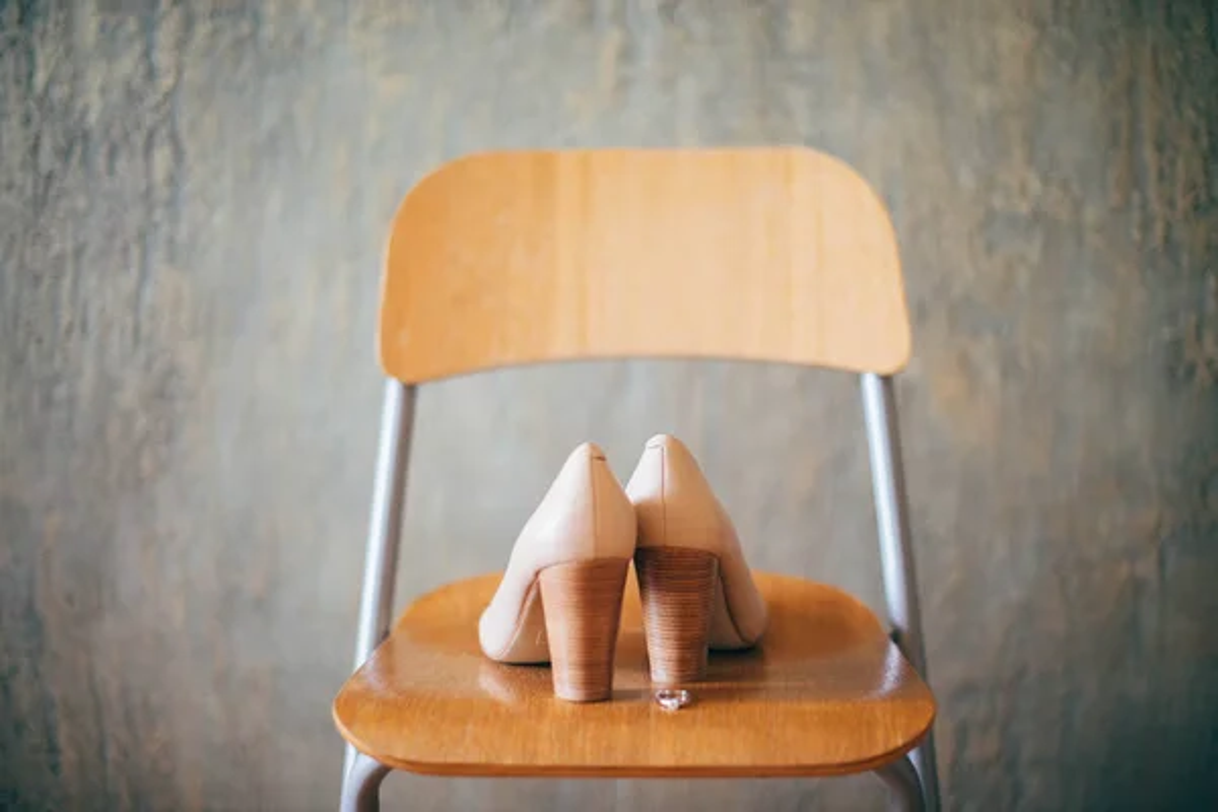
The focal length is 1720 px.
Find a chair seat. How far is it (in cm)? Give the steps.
Position in the image: (719, 733)
Opposite edges: (333, 709), (930, 697)
Span in pixels = √((930 − 333)² + (709 − 697)²) = 597 px
True span ≈ 35.1 cm
Depth = focal length × true span / span in pixels = 1720 × 35.1 / 597 = 101.1 cm
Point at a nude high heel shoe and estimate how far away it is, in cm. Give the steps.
Position in the image: (567, 581)
Opposite edges: (555, 693), (595, 447)
Span in pixels = √((595 − 555)² + (693 − 447)²) = 249 px
True span ≈ 14.7 cm
Depth = focal length × true span / span in pixels = 1720 × 14.7 / 249 = 101.5 cm
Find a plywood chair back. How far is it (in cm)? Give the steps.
Position in the image: (640, 262)
Opposite edges: (388, 266), (896, 258)
Span in pixels = √((896 − 388)² + (266 − 258)²) = 508 px
True span ≈ 37.2 cm
Depth = focal length × true span / span in pixels = 1720 × 37.2 / 508 = 126.0 cm
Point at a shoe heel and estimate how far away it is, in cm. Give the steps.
Position in the image: (583, 626)
Opposite edges: (581, 701), (585, 561)
Span in pixels = √((585 − 581)² + (701 − 561)²) = 140 px
True span ≈ 8.3 cm
Depth = focal length × true span / span in pixels = 1720 × 8.3 / 140 = 102.0 cm
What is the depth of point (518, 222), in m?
1.267
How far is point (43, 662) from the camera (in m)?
1.567
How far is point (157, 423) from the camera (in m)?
1.538
